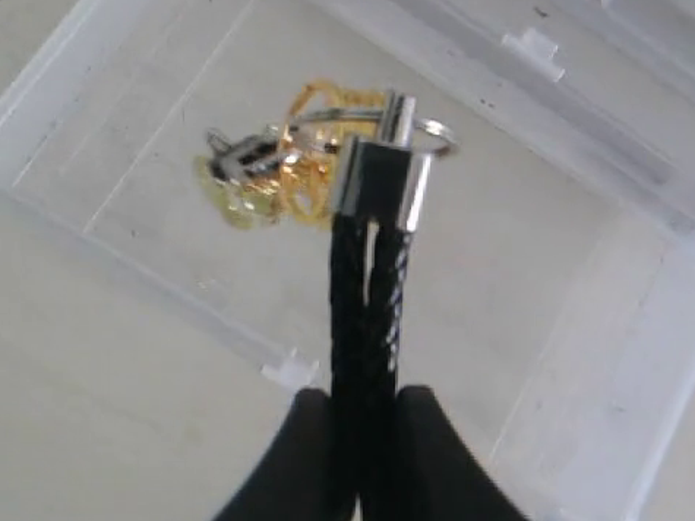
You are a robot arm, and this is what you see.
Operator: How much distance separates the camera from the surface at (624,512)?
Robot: 39.3cm.
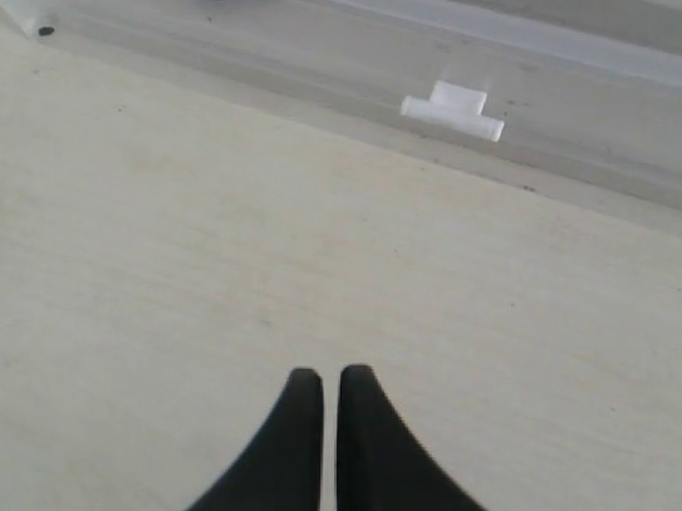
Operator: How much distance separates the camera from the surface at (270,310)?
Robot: 20.6cm.
